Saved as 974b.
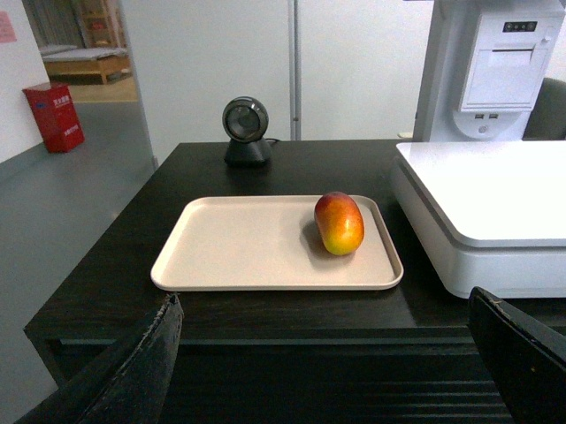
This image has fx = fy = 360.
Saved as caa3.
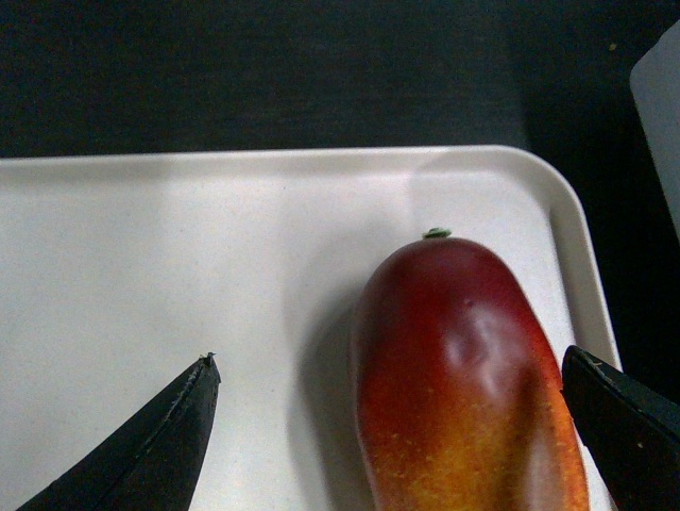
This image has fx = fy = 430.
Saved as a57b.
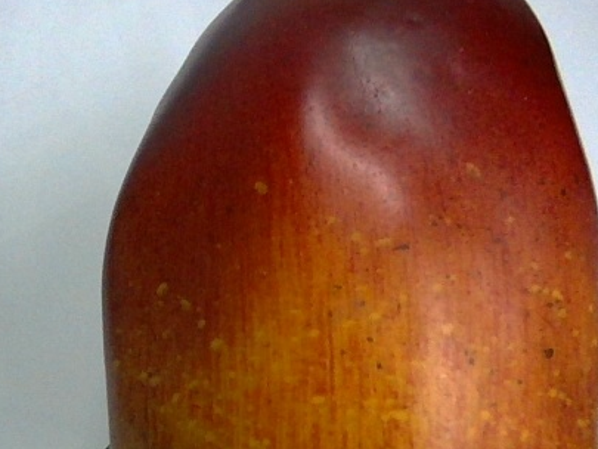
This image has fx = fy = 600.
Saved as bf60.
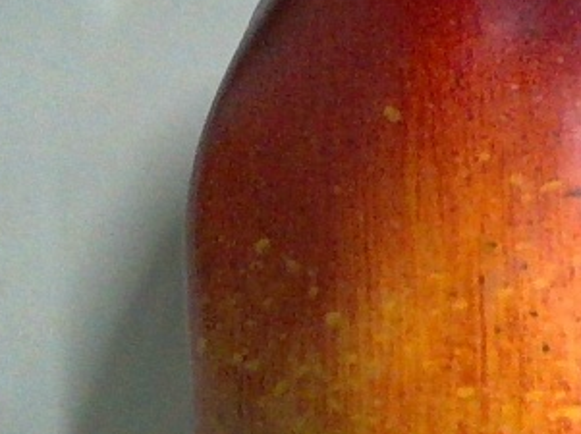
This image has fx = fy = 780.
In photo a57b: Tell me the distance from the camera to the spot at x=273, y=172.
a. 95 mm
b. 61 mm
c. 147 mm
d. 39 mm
b
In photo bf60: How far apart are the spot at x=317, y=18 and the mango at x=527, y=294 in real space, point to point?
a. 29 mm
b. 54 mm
a
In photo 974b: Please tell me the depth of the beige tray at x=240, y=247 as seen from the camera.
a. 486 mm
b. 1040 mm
a
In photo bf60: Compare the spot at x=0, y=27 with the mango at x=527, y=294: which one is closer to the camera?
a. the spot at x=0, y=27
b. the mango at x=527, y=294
b
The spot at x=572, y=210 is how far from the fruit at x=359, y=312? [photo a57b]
27 mm
